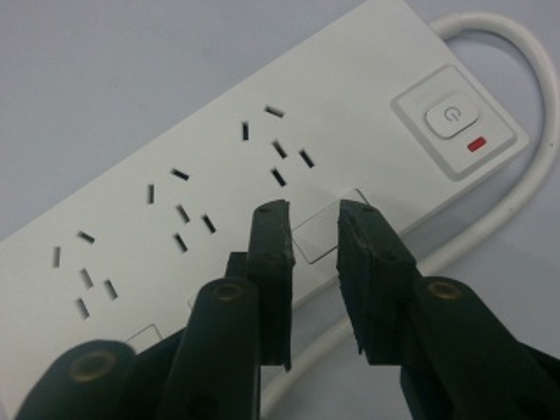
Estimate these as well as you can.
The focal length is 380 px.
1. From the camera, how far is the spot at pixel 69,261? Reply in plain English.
Its depth is about 14.7 cm.
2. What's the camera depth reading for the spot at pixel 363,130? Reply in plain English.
The camera is 14.1 cm from the spot at pixel 363,130.
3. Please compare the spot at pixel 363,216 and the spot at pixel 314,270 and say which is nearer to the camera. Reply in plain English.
the spot at pixel 363,216
